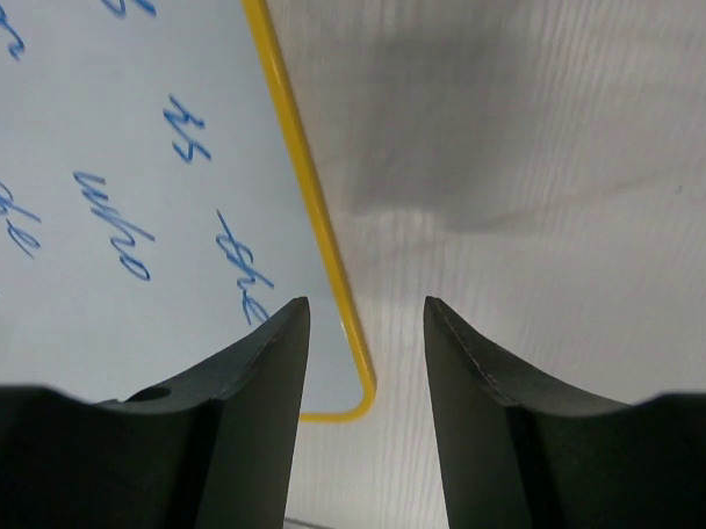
Straight-line distance, gripper fingertips to the whiteboard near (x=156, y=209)? Tell me briefly. Answer: Something like 0.109m.
